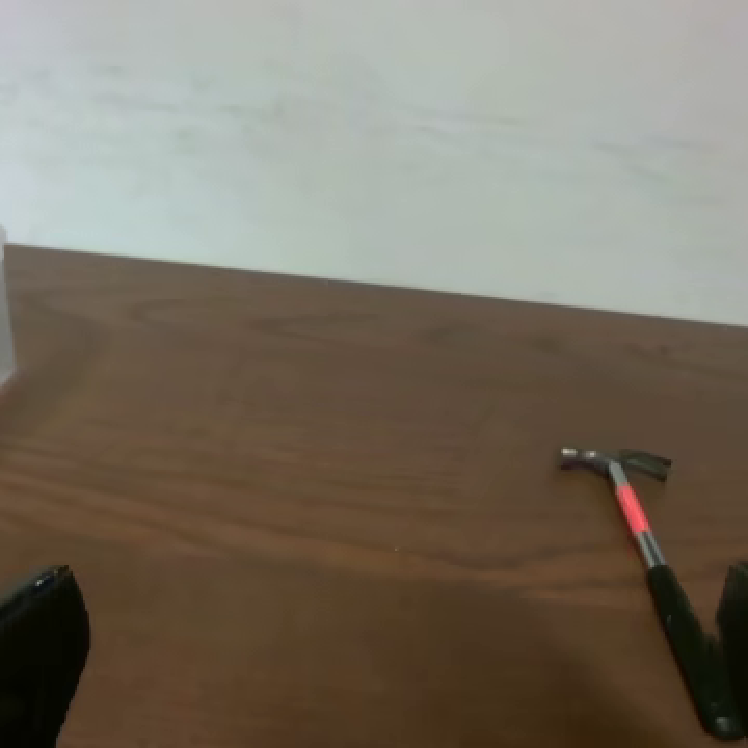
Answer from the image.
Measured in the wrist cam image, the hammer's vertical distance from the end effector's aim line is 159 mm down.
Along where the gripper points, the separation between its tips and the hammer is 141 mm.
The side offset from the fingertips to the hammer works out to 132 mm to the right.
